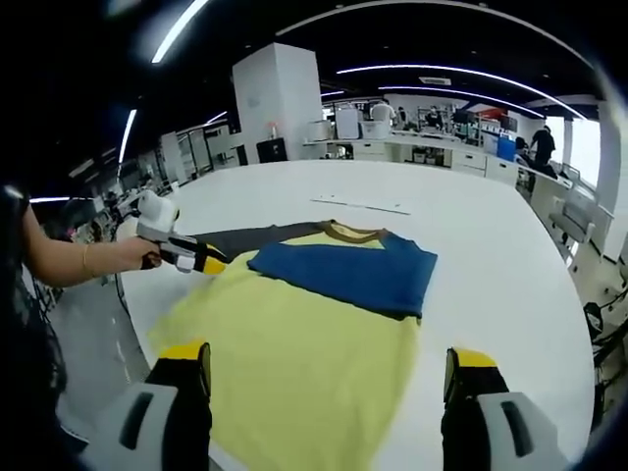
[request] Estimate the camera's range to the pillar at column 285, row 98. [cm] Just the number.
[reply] 225.2
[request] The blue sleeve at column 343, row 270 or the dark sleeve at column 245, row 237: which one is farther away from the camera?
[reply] dark sleeve
